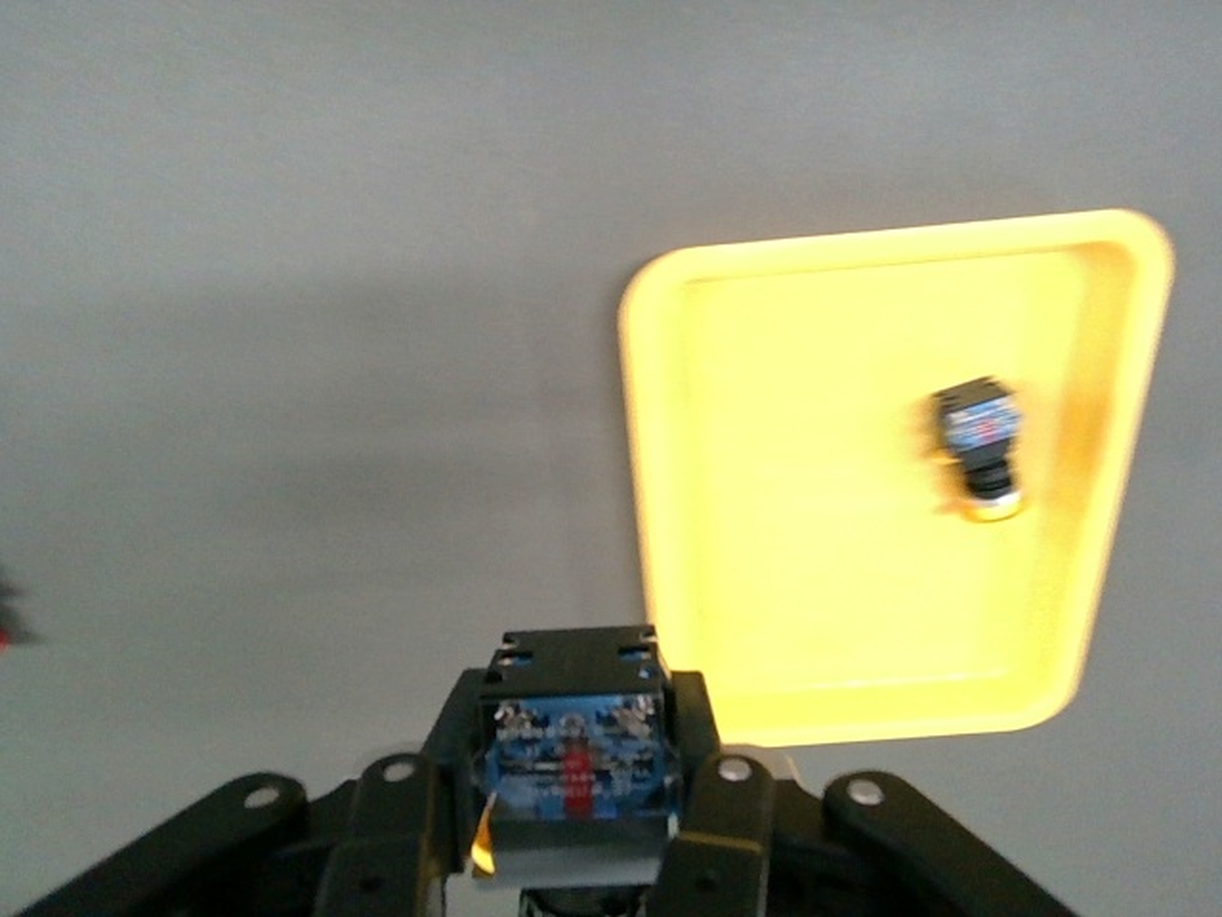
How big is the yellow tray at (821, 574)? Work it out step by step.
Real size ≈ 26.8 cm
Opposite edges: (638, 507), (1127, 463)
Apparent size = √((1127 - 638)² + (507 - 463)²) = 491 px
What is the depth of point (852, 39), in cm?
33.7
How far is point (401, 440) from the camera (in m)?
0.431
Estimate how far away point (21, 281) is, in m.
0.392
